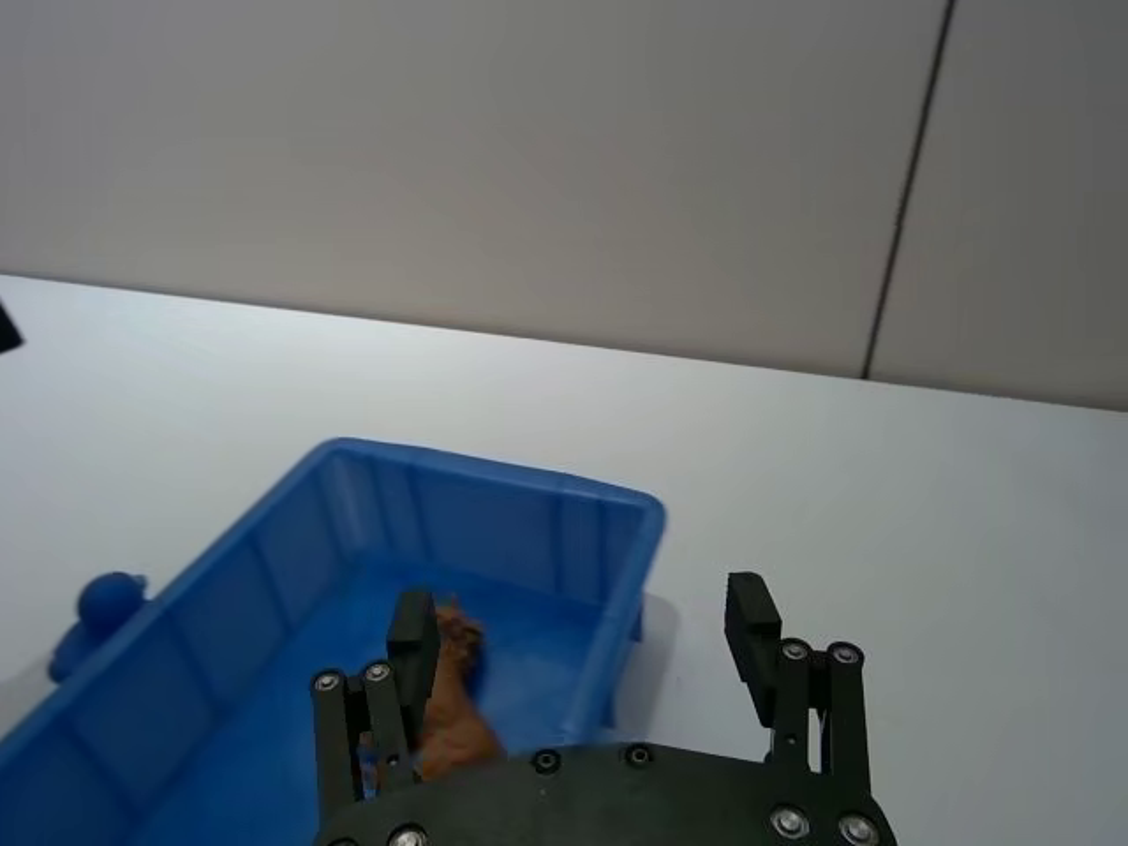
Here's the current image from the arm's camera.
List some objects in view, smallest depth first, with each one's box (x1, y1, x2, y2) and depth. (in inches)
brown toy animal: [416, 603, 506, 781]; 10.5 in
blue plastic bin: [0, 441, 664, 846]; 11.1 in
blue toy: [48, 573, 146, 684]; 12.3 in

